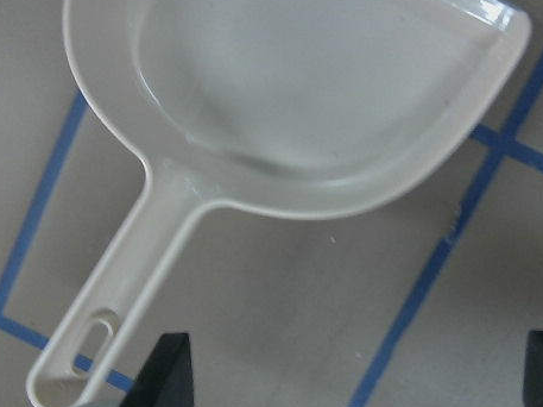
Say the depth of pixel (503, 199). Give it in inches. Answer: The camera is 12.3 in from pixel (503, 199).
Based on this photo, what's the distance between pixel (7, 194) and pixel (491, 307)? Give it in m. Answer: About 0.301 m.
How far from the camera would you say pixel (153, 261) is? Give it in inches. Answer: 11.3 in from the camera.
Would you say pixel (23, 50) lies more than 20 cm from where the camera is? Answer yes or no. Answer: Yes
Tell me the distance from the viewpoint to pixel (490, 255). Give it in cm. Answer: Depth: 31.6 cm.
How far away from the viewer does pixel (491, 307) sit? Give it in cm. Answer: It's roughly 31.9 cm from the lens.
